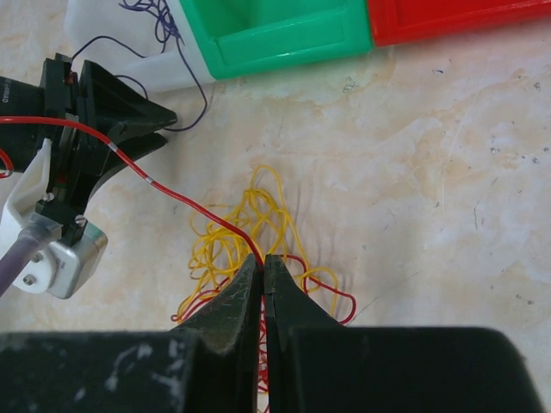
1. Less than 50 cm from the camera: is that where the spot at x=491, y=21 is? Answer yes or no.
Yes
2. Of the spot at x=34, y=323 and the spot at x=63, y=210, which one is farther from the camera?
The spot at x=34, y=323
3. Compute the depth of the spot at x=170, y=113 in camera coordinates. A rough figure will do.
31 cm
